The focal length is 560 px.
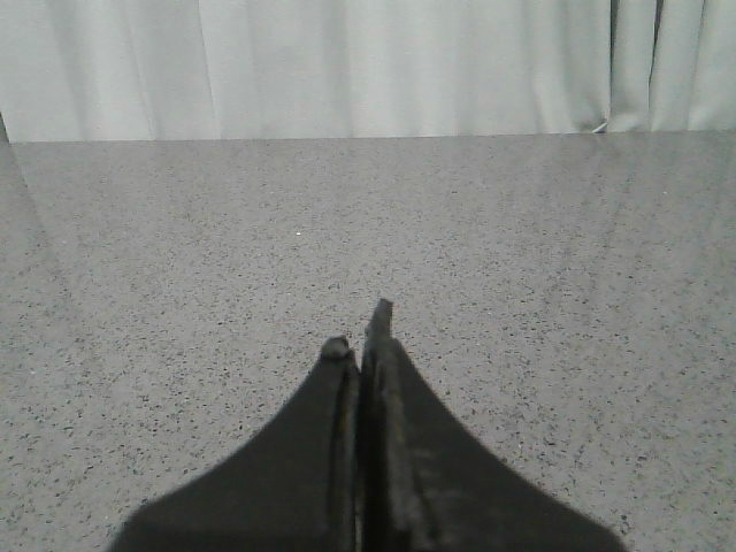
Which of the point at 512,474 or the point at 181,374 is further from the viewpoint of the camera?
the point at 181,374

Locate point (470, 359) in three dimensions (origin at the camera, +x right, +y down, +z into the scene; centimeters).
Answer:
(6.8, 7.3, 37.7)

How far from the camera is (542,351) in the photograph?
382 millimetres

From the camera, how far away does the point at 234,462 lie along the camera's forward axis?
7.1 cm

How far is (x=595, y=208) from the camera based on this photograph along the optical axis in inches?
22.39

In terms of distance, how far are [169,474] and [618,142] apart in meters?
0.662

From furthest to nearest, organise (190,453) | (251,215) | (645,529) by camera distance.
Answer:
(251,215) → (190,453) → (645,529)

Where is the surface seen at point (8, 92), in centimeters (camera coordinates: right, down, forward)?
(-48.2, -21.1, 76.0)

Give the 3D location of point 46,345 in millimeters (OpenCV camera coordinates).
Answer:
(-228, 67, 402)

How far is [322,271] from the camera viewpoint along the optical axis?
0.478 meters

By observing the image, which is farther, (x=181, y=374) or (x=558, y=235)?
(x=558, y=235)

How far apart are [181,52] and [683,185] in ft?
2.026

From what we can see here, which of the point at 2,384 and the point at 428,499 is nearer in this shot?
the point at 428,499

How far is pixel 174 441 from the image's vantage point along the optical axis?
32.4 centimetres

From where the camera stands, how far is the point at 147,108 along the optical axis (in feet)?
2.513

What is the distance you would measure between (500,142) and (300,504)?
2.393 feet

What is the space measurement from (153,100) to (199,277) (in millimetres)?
389

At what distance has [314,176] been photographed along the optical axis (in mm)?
661

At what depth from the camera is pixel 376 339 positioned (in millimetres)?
120

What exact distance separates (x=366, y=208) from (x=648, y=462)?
0.356 meters

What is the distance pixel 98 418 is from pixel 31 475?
4.5 centimetres

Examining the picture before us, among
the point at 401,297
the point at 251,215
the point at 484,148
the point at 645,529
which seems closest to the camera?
the point at 645,529

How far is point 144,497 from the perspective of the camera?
0.293m
